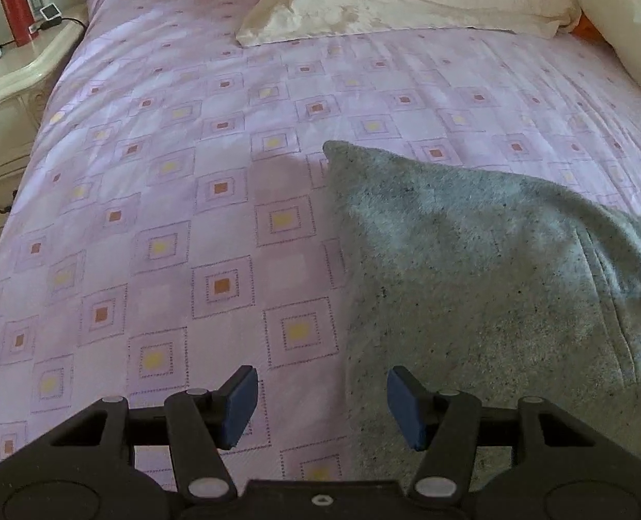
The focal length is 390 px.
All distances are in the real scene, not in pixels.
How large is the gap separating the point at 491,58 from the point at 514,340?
0.417 meters

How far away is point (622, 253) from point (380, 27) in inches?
16.64

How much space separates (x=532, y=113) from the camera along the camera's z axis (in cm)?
35.0

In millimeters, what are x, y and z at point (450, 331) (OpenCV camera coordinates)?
(64, 35, 182)

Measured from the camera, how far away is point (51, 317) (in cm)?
21.7

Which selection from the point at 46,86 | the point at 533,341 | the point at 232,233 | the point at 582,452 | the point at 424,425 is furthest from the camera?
the point at 46,86

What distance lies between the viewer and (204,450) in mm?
70

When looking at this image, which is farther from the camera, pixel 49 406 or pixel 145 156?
pixel 145 156

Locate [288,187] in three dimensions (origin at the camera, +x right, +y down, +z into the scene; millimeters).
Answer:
(-23, -53, 277)

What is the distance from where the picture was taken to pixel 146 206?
0.270 metres

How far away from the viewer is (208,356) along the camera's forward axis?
202mm

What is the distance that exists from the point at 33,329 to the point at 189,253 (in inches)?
5.04

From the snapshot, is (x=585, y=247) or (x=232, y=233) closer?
(x=585, y=247)

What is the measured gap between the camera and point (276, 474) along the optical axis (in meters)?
0.166

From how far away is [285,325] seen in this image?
21.3cm

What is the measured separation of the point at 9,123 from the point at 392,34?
0.711m

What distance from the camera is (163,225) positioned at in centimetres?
25.9

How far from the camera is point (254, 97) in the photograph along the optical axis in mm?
348

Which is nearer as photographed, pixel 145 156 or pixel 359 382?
pixel 359 382

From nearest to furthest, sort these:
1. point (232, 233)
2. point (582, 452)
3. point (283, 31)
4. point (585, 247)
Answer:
point (582, 452), point (585, 247), point (232, 233), point (283, 31)

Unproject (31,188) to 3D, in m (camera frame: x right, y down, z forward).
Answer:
(-0.279, -0.075, 0.295)

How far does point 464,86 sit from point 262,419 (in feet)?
1.223

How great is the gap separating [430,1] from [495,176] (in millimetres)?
410
